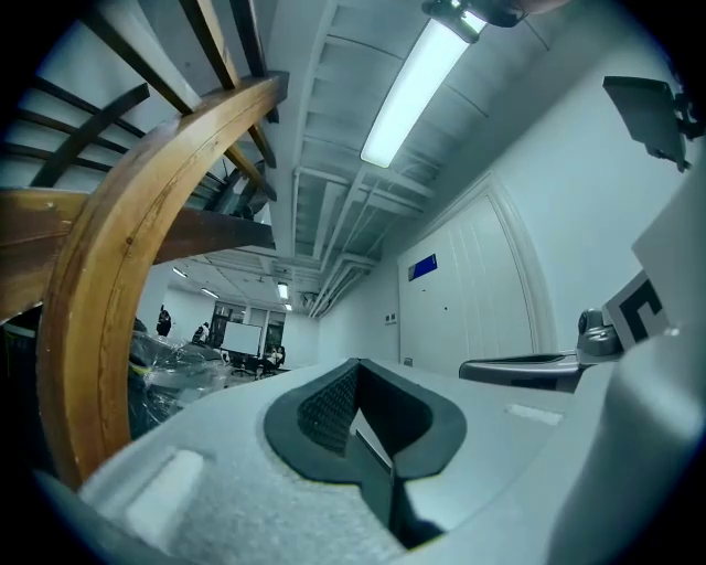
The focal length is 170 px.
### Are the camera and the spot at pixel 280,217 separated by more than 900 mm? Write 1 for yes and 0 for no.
1

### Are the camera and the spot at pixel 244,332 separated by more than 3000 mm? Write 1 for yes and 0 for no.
1

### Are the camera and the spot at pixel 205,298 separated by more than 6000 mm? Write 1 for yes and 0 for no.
0

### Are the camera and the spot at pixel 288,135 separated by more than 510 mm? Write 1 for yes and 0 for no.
1

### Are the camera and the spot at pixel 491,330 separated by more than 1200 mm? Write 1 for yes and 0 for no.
0

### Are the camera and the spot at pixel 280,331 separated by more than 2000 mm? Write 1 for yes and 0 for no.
1

